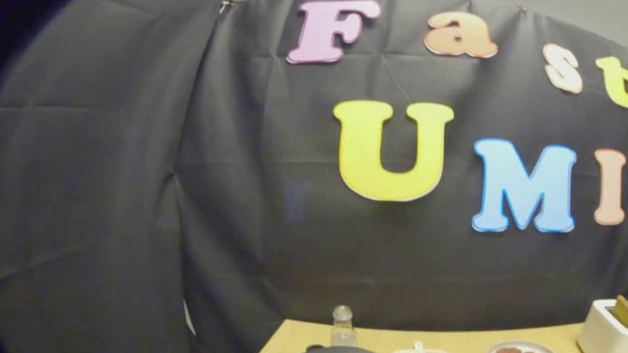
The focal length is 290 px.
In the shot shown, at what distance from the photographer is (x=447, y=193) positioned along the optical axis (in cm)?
78.0

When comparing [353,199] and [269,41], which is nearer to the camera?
[353,199]

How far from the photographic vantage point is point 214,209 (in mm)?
929

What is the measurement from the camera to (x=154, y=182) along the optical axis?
32.83 inches

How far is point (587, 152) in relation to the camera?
0.66 metres

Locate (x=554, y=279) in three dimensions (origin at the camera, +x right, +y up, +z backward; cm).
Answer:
(80.8, -38.1, -66.8)

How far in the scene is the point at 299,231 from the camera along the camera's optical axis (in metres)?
0.89

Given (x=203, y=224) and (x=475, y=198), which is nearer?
(x=475, y=198)

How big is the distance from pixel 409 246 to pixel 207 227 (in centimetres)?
67.2

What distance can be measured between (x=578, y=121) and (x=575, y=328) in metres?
0.85

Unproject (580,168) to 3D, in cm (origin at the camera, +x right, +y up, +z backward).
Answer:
(87.2, 8.1, -66.4)

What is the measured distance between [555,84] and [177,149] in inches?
52.19

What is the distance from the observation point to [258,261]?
0.93m

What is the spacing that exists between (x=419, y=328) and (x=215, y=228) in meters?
0.79

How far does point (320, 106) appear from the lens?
0.88 m

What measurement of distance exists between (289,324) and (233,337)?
0.900 feet

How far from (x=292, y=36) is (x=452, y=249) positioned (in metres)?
0.98

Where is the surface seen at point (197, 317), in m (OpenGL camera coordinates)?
(-0.487, -0.554, -0.914)

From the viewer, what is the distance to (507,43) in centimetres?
73.9

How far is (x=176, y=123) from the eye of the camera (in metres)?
0.92
